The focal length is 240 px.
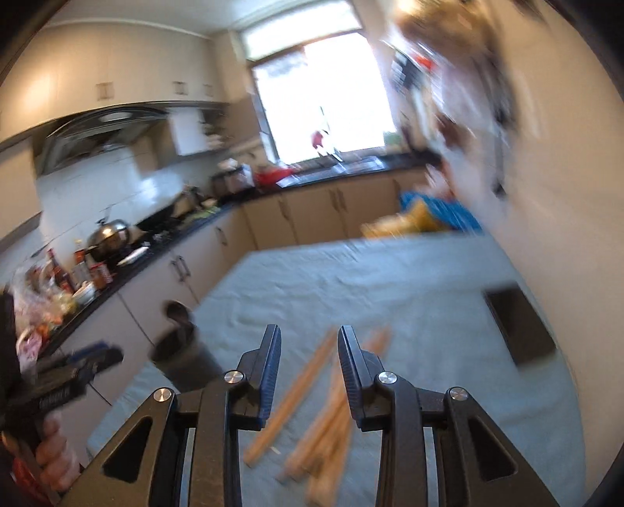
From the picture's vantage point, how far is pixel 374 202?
4.725 feet

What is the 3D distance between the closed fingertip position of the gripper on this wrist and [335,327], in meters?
0.252

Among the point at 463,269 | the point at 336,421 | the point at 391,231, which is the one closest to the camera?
the point at 336,421

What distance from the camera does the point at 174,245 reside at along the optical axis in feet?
3.746

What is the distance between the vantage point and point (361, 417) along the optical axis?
65 mm

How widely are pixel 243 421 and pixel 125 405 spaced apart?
42.5 cm

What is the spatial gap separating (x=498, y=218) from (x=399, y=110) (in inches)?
56.90

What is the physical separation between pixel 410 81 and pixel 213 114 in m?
1.795

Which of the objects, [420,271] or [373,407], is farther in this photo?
[420,271]

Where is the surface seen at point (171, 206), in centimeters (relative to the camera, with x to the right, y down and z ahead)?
(-83.3, -38.2, 126.2)

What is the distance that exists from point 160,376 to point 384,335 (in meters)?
0.391

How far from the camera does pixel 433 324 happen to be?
0.314 metres

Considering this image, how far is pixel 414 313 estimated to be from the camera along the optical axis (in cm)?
34.6

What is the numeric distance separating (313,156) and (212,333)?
6.609ft

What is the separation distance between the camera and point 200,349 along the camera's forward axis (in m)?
0.263

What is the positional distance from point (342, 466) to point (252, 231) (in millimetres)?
1796

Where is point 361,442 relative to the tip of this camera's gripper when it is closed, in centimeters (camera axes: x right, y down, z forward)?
(5.6, 14.5, 6.9)

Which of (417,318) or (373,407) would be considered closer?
(373,407)

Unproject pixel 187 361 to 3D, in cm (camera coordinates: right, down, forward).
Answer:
(-14.3, 10.9, 24.3)

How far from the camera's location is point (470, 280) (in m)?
0.365

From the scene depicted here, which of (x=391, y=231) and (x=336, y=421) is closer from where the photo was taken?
(x=336, y=421)

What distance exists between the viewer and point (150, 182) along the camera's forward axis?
147.4 centimetres

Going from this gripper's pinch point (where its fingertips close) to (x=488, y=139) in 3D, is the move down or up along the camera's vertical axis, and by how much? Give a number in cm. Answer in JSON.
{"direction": "up", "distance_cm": 43.2}

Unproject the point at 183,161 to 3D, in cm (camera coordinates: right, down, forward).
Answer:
(-107.3, -93.6, 172.0)

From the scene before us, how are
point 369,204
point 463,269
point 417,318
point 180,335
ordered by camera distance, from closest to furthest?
point 180,335 < point 417,318 < point 463,269 < point 369,204

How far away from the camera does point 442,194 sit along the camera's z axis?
41.62 inches

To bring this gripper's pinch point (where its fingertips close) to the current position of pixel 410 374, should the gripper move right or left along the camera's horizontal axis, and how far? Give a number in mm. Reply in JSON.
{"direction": "right", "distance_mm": 127}
